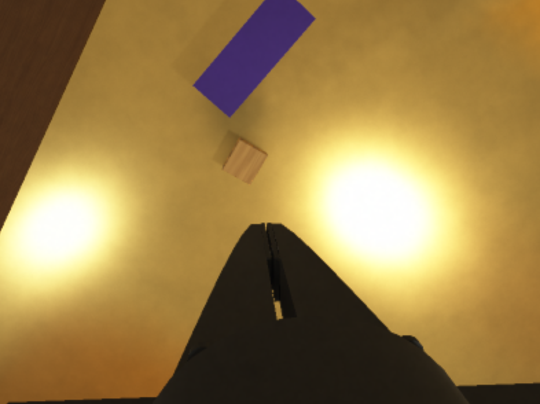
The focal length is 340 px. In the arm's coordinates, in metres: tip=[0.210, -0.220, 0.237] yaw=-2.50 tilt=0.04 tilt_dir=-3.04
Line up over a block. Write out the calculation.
Block: pixel (245, 161)
Spot straight below the gripper: (244, 155)
Error right in the image: about 0.000 m
Error up in the image: about -0.006 m
Image right, in the arm's axes = (cos(yaw), sin(yaw)) = (cos(-2.50), sin(-2.50)) = (-0.801, -0.598)
Image up, in the arm's axes = (-sin(yaw), cos(yaw)) = (0.598, -0.801)
Move = error right * image right + error up * image up = 0.000 * (-0.801, -0.598) + (-0.006) * (0.598, -0.801) = (-0.004, 0.005) m
Target = tip + move = (0.210, -0.220) + (-0.004, 0.005) = (0.206, -0.215) m
Length of the move = sqrt((-0.004)^2 + 0.005^2) = 0.006 m
Lined up to begin with (within 0.02 m)? 0.006 < 0.02, so yes
